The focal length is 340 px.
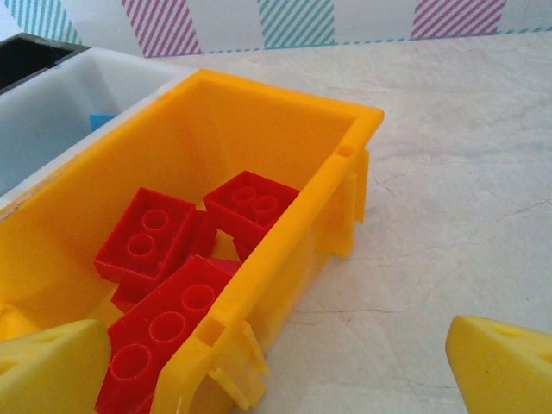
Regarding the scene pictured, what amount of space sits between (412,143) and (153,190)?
0.616 feet

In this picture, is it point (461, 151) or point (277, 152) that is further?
point (461, 151)

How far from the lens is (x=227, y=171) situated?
0.24m

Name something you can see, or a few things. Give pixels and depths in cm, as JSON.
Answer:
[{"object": "orange-yellow plastic bin", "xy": [285, 250], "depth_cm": 11.4}]

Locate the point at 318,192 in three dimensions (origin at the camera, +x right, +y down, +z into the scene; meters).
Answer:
(0.018, -0.006, 0.128)

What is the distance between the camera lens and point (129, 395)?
0.11m

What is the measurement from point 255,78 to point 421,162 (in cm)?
20.2

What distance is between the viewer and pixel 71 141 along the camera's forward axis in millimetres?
264

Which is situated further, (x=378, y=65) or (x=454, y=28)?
(x=454, y=28)

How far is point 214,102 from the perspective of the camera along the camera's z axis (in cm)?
20.4

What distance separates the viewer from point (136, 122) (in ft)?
0.58

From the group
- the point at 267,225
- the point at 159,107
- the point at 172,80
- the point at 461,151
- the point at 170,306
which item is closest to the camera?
the point at 170,306

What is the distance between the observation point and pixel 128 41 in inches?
17.89

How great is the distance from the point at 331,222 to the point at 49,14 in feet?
1.66

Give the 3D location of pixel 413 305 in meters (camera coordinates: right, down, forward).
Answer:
(0.072, 0.050, 0.172)

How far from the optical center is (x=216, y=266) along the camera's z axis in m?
0.14

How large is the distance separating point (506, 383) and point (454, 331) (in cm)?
1.9

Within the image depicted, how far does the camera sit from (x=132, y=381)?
105 mm
